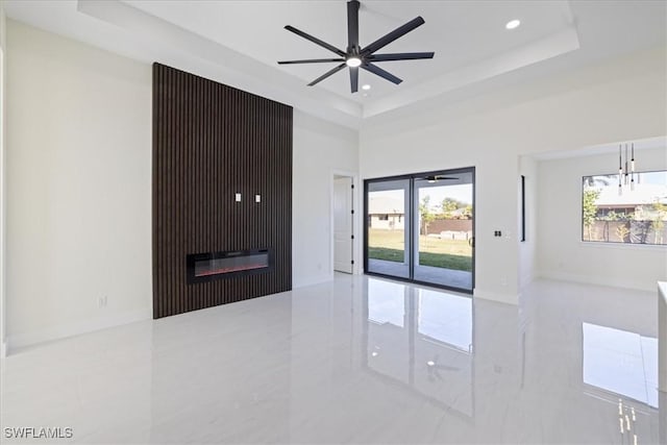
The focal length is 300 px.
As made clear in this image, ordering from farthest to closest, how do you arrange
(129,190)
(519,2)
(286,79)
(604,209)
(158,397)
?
(604,209), (286,79), (129,190), (519,2), (158,397)

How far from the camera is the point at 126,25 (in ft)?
11.1

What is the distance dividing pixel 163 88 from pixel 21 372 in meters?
3.48

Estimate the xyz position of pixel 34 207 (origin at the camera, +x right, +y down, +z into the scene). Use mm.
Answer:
(-3251, -159, 3314)

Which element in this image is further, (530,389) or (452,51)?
(452,51)

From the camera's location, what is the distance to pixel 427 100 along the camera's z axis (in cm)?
523

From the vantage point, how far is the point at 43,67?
3371 mm

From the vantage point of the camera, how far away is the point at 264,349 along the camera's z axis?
3.16 metres

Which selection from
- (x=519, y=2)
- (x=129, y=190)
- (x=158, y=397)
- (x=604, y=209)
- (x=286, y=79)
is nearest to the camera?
(x=158, y=397)

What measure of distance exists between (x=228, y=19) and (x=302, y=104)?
7.00ft

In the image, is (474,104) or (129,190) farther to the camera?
(474,104)

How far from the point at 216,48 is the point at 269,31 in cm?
84

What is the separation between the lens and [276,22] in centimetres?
361

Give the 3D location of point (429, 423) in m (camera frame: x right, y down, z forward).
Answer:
(0.65, 1.35, 2.04)

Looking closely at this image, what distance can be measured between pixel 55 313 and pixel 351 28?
4487 mm

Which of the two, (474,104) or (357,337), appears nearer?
(357,337)

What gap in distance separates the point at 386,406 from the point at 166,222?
3.59 metres

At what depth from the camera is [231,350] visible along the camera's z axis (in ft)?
10.3

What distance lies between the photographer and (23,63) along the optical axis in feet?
10.7

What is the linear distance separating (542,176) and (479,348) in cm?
564

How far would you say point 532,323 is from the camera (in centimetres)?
400

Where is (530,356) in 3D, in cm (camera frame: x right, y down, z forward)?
(196, 134, 303)

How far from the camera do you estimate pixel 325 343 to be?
333 centimetres
